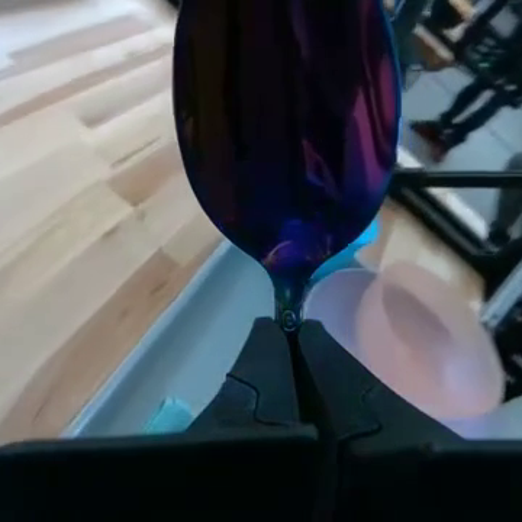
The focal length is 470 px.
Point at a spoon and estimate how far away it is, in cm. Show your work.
Position in the image: (284, 131)
Edges: (180, 146), (396, 146)
Size in pixels = 396 − 180 = 216 px
Physical size ≈ 4.4 cm
Distance = focal length × physical size / size in pixels = 470 × 4.4 / 216 = 9.6 cm
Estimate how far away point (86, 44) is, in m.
0.550
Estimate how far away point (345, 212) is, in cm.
9.9
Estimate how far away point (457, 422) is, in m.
0.483
